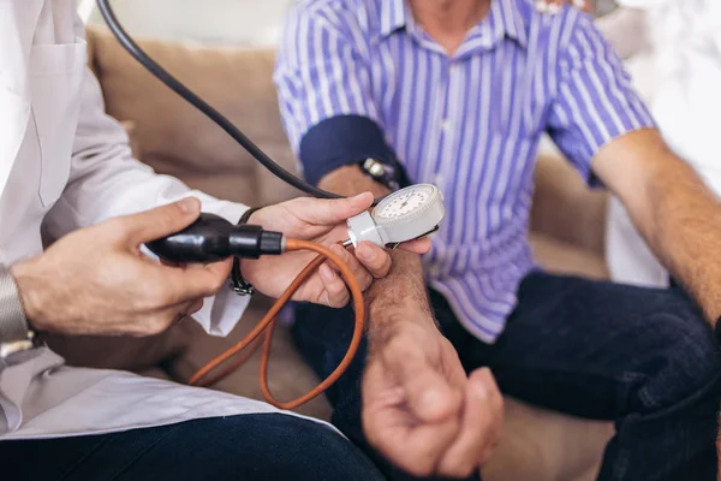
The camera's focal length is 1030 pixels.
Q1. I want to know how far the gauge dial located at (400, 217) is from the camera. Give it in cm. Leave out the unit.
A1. 101.5

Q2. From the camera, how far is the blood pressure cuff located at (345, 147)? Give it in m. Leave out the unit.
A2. 1.420

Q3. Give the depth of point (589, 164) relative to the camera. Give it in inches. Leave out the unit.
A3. 66.5

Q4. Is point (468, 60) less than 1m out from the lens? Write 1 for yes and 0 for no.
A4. 0

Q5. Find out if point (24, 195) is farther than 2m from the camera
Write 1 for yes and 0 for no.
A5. 0

